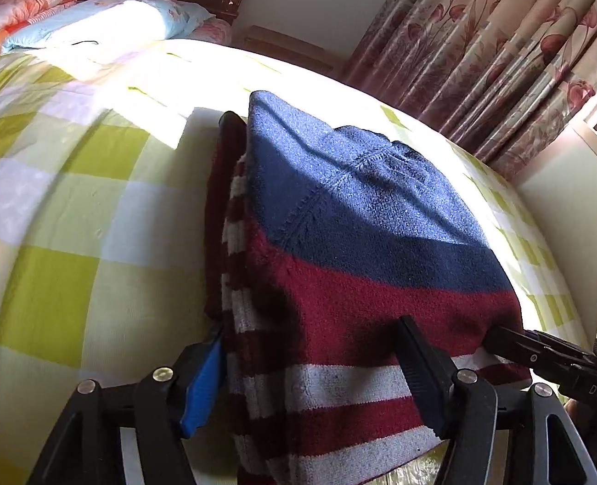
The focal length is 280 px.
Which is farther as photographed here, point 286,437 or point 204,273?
point 204,273

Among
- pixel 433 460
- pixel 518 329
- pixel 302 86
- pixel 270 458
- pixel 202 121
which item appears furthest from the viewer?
pixel 302 86

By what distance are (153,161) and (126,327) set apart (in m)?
0.10

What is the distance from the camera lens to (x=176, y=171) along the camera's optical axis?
0.16 m

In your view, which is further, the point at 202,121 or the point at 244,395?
the point at 202,121

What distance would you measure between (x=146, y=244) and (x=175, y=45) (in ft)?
1.00

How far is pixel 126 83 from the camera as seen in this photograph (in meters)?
0.19

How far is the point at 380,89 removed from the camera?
117.6 centimetres

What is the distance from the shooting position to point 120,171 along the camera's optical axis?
142mm

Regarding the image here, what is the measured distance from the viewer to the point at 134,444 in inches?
2.85

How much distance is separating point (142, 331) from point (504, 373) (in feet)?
0.65

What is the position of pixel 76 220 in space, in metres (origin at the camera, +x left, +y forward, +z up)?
(0.115, 0.113, 0.011)

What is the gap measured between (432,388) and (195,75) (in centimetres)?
31.4

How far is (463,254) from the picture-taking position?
0.15 m

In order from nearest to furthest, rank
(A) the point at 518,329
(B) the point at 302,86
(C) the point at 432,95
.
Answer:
1. (A) the point at 518,329
2. (B) the point at 302,86
3. (C) the point at 432,95

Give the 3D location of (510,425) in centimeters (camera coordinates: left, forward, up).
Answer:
(-5.9, 5.1, -5.3)

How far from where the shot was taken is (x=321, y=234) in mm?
121

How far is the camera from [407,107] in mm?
976

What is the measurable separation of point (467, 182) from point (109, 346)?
0.46 metres

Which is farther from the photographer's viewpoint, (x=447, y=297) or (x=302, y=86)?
(x=302, y=86)

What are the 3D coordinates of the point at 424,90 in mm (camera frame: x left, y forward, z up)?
(-472, 896, 588)

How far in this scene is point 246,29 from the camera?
4.283ft

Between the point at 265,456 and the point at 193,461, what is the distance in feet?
0.12
